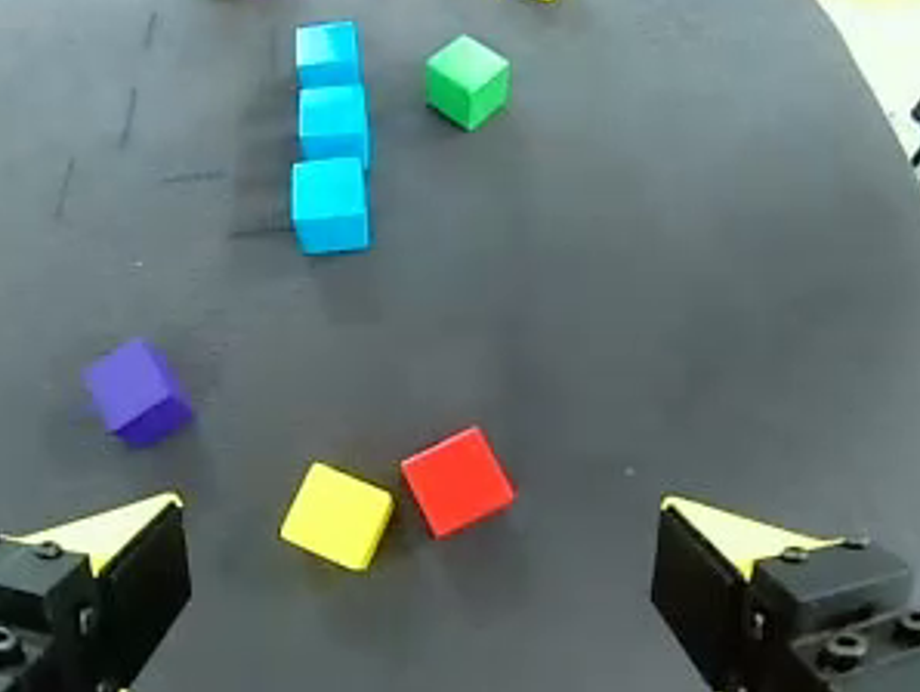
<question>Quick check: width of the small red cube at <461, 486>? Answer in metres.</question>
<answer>0.032</answer>
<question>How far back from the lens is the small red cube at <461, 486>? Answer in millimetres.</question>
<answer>217</answer>
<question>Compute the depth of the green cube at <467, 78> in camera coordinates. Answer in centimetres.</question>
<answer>30.1</answer>
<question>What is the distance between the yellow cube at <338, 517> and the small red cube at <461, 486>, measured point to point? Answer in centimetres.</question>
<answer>4.4</answer>
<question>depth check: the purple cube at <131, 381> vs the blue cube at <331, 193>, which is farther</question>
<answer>blue cube</answer>
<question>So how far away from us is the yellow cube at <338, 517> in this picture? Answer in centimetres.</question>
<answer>21.2</answer>
